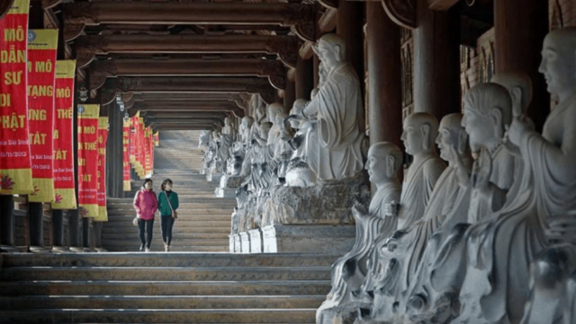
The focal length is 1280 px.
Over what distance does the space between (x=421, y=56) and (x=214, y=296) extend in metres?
3.24

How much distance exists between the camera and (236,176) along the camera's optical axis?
96.9ft

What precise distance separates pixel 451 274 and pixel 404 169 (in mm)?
8879

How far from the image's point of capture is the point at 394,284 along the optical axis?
25.0ft

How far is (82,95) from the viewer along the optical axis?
23.1 m

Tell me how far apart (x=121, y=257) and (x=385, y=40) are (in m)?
3.88

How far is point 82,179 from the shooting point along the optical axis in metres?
20.7

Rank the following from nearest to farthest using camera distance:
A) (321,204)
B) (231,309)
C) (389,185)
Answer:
(389,185)
(231,309)
(321,204)

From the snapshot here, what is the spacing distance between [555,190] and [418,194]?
2.47 metres

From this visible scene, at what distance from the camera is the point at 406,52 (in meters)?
17.9

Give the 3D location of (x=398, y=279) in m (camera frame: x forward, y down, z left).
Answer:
(7.64, 0.70, -0.66)

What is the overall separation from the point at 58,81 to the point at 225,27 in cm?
712

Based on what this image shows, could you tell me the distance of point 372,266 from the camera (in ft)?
28.0

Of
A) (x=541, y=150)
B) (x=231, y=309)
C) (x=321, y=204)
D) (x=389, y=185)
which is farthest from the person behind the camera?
(x=321, y=204)

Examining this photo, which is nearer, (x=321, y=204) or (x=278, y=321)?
(x=278, y=321)

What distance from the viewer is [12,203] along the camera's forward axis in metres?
13.3

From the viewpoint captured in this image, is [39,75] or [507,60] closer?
[507,60]

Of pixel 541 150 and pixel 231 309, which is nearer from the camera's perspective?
pixel 541 150

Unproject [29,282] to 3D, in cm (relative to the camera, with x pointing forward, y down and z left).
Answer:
(1170, 110, 236)

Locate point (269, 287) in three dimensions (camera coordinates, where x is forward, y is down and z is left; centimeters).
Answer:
(1155, 113, 17)

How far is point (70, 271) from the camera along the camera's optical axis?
39.3 feet

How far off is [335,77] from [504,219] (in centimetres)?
768

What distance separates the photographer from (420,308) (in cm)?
675
